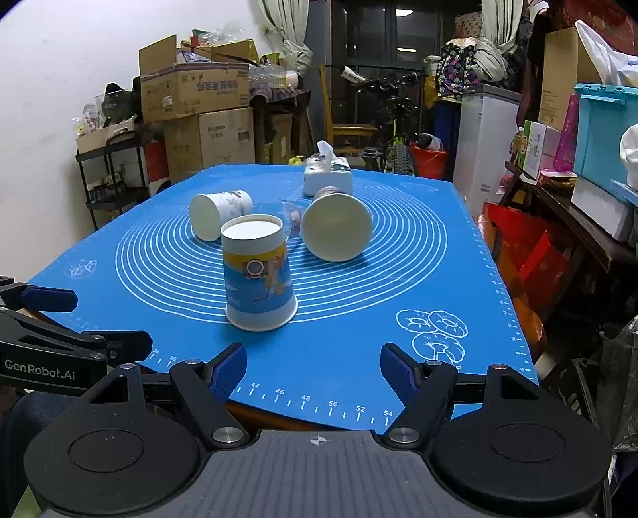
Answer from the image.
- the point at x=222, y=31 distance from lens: 142.0 cm
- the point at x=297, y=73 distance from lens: 169.7 cm
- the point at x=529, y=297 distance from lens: 75.5 cm
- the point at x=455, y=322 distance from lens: 26.4 cm
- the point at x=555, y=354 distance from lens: 61.9 cm
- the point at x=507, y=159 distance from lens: 121.5 cm
